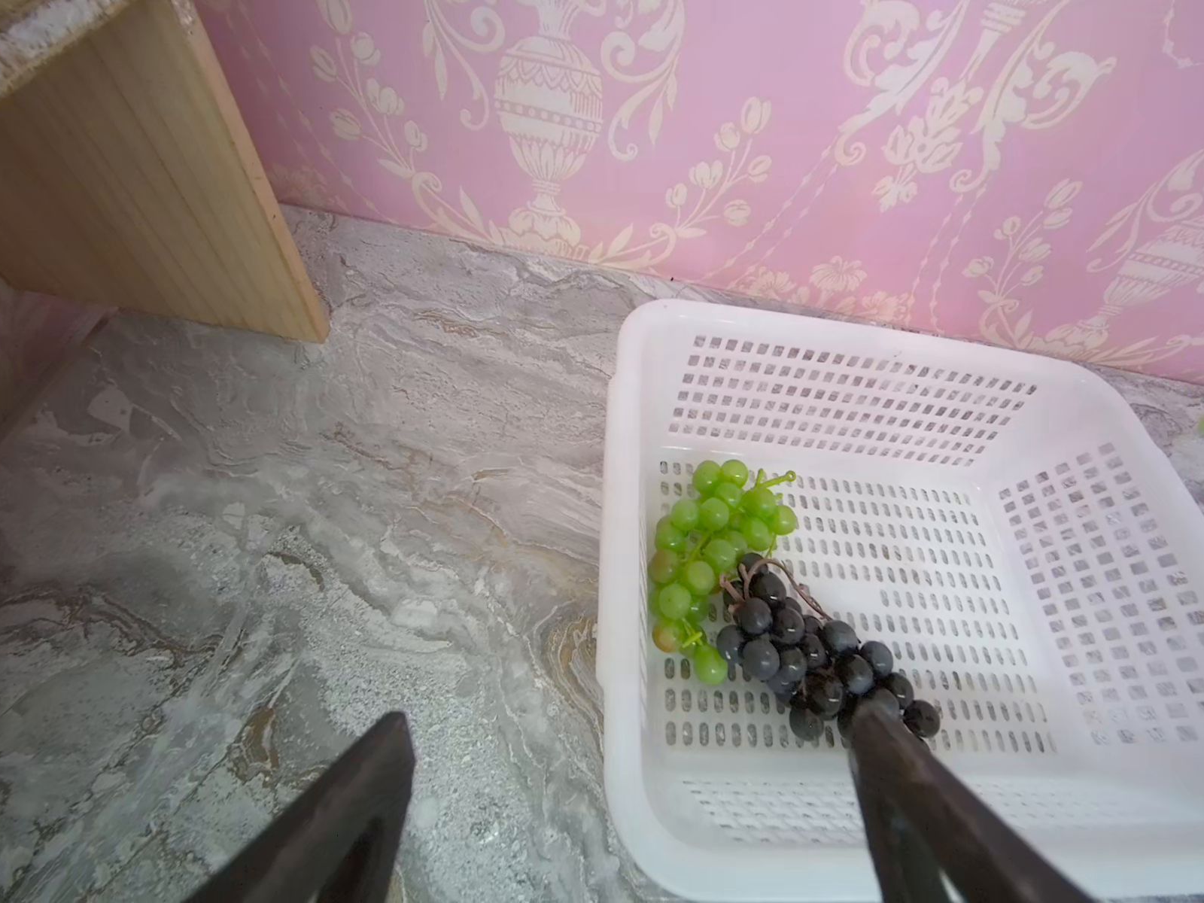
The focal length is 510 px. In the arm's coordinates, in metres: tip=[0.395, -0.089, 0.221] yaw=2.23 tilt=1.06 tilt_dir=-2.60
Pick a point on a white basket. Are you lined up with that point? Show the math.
White basket: pixel (1003, 537)
Going straight down, the gripper lands at: (550, 772)
Offset right in the image ~ 0.328 m
Offset up in the image ~ 0.144 m
Image right, in the arm's axes = (cos(yaw), sin(yaw)) = (cos(2.23), sin(2.23)) = (-0.612, 0.790)
Image up, in the arm's axes = (-sin(yaw), cos(yaw)) = (-0.790, -0.612)
Move = offset right * image right + offset up * image up = 0.328 * (-0.612, 0.790) + 0.144 * (-0.790, -0.612) = (-0.314, 0.171) m
Goal = tip + move = (0.395, -0.089) + (-0.314, 0.171) = (0.081, 0.082) m
Length of the move = sqrt((-0.314)**2 + 0.171**2) = 0.358 m
Lined up (within 0.02 m)? 0.358 >= 0.02, so no
